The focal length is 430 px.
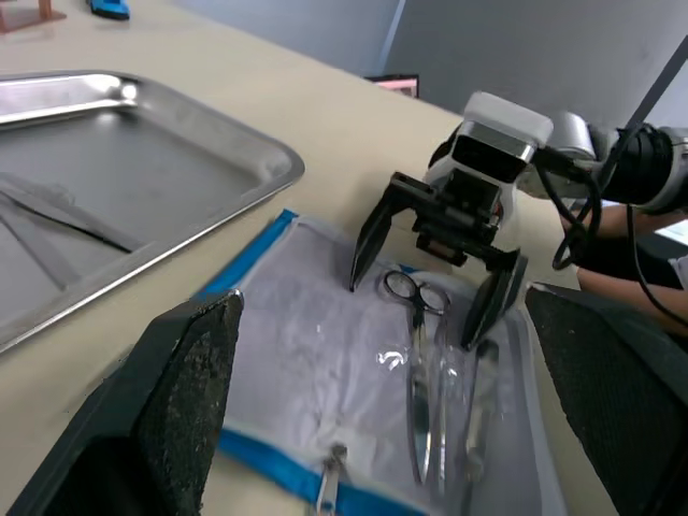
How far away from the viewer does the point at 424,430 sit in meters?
0.18

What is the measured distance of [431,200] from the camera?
0.903 ft

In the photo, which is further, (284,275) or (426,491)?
(284,275)

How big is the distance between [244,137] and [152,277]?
17.3cm

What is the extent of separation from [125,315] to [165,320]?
0.14m

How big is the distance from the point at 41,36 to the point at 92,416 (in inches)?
21.40

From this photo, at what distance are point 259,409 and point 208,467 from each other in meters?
0.10

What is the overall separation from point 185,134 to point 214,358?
0.32m

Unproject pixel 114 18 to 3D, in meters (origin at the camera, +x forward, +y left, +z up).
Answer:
(0.567, 0.312, 0.317)

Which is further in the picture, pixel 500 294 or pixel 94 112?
pixel 94 112

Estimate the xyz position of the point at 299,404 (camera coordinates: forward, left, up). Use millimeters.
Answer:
(175, 19, -63)

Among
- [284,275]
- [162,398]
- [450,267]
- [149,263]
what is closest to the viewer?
[162,398]

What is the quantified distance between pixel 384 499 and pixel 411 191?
17.9 cm

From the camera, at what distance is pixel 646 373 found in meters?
0.06

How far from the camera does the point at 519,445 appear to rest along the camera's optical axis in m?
0.19

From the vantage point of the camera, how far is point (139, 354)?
6.5cm

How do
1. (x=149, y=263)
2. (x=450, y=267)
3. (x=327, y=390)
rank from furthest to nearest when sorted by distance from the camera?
(x=450, y=267), (x=149, y=263), (x=327, y=390)

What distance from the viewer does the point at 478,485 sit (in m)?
0.17

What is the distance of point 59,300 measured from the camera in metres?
0.18

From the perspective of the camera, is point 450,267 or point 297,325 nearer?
point 297,325

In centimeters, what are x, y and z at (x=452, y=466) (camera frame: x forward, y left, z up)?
(17.2, -4.4, -8.7)

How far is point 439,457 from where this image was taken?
173mm

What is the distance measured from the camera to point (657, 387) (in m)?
0.06
